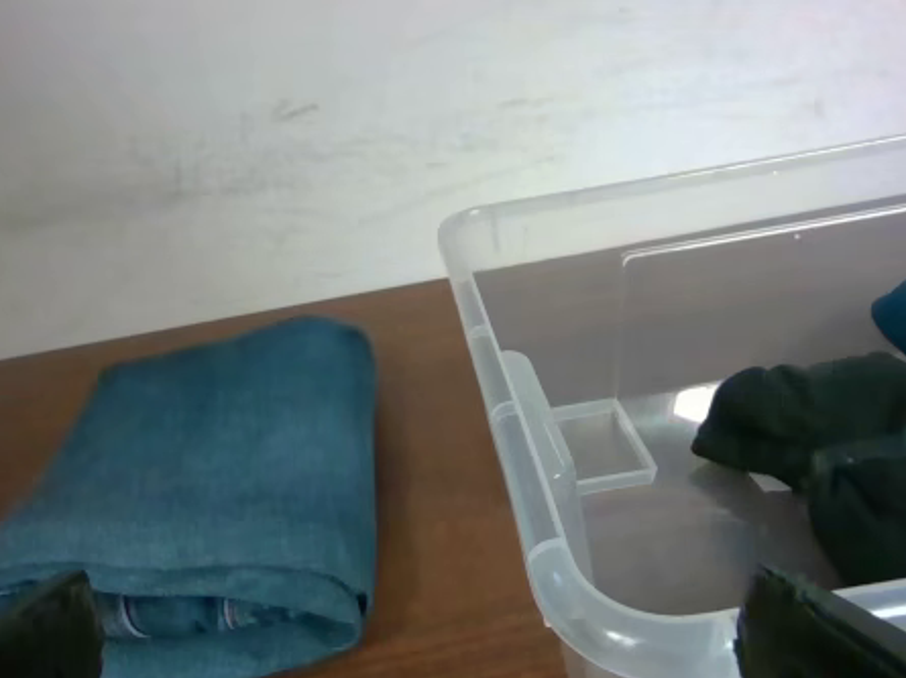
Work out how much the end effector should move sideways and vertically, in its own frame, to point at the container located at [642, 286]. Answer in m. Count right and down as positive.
0.123, 0.050
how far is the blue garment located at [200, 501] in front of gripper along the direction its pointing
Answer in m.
0.184
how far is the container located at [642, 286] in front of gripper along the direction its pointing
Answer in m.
0.285
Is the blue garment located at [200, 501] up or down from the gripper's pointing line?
down
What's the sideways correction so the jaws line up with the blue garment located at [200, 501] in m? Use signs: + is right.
-0.107
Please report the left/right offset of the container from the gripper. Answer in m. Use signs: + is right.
0.123
